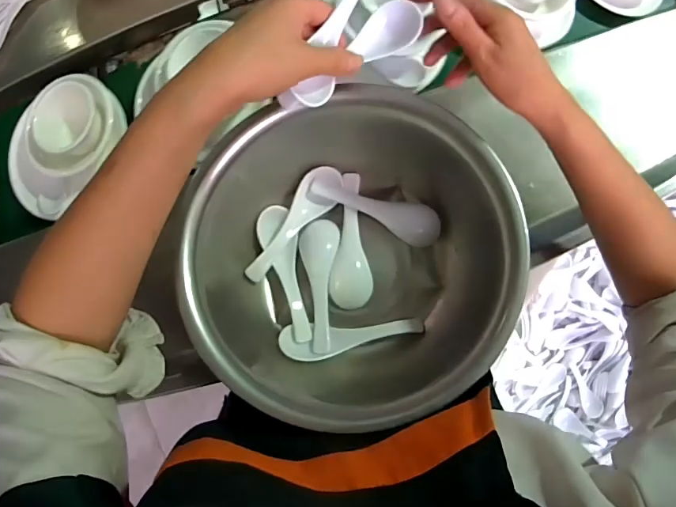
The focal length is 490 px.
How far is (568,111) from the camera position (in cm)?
30.0

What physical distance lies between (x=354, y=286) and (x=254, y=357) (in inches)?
4.14

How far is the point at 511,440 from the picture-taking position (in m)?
0.246

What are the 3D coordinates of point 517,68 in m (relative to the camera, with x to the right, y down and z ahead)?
(0.125, -0.122, 0.301)

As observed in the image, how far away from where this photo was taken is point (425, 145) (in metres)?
0.414

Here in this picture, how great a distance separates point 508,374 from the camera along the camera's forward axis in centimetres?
80.8

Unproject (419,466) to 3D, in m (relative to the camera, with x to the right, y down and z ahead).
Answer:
(0.045, 0.125, 0.260)

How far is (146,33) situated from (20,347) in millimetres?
404

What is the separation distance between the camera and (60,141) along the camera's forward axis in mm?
464

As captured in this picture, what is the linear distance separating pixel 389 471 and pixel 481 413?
0.064 m

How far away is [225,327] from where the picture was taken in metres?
0.405

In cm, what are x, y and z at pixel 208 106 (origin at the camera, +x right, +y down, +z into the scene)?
(-7.2, -7.9, 25.5)

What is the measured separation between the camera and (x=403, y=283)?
0.416 metres

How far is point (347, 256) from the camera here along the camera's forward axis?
42.1 cm

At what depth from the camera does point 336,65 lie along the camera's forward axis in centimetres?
29.9

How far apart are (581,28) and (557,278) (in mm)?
425
